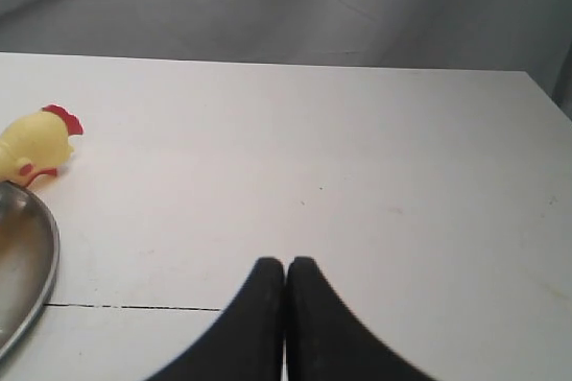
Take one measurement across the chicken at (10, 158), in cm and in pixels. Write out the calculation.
True size ~ 4.2 cm
Endpoints: (0, 136), (22, 184)
Apparent size = sqrt((22 - 0)**2 + (184 - 136)**2) = 53 px
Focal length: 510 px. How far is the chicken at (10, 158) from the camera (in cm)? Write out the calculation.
Distance from the camera = focal length * true size / apparent size = 510 * 4.2 / 53 = 40.4 cm
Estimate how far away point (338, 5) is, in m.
0.878
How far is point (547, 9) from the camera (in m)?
0.907
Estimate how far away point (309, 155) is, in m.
0.499
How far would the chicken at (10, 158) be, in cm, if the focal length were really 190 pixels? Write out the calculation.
Distance from the camera = focal length * true size / apparent size = 190 * 4.2 / 53 = 15.1 cm
